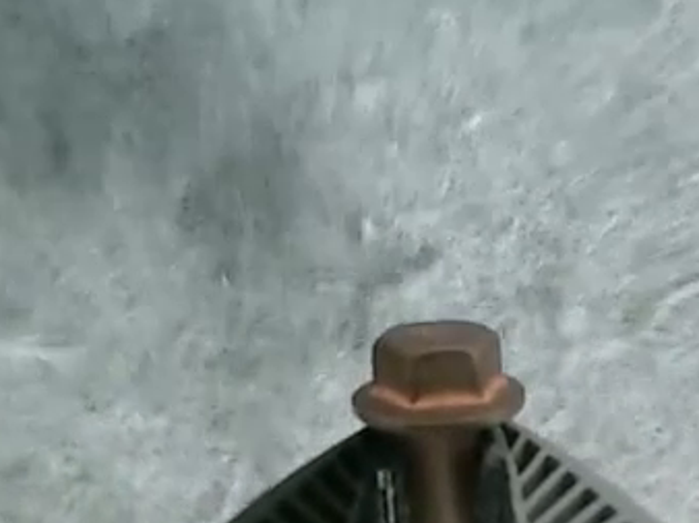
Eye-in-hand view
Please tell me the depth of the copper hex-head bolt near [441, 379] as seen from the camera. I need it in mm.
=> 116
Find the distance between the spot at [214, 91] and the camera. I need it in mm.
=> 180
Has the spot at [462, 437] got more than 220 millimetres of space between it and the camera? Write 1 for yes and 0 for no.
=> 0
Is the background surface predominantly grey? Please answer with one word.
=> Yes
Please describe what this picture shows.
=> The picture shows a copper-coloured bolt with a flanged hexagonal head held between two dark, ribbed gripper fingers above a mottled grey surface.
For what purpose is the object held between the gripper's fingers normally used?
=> It is normally used to fasten parts together.
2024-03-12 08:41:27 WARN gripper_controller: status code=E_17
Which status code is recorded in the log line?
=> The recorded status code is E_17.
